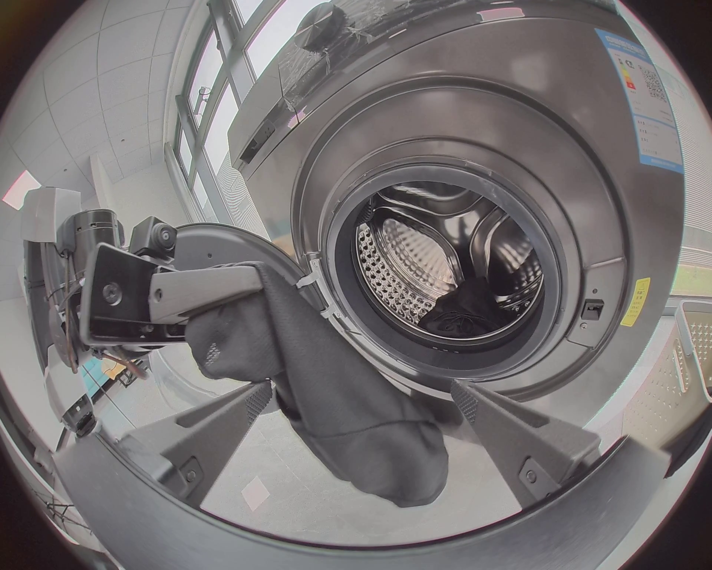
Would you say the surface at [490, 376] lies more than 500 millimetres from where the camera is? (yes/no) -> No
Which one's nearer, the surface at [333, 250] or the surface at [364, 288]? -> The surface at [333, 250]
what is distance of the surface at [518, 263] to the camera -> 385 millimetres
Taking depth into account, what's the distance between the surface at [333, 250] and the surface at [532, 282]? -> 474 millimetres
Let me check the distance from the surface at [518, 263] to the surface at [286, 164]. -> 531 millimetres
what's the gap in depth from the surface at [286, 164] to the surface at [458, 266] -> 228 millimetres
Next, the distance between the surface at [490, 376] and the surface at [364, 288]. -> 266 millimetres
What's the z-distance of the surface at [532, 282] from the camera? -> 367 millimetres
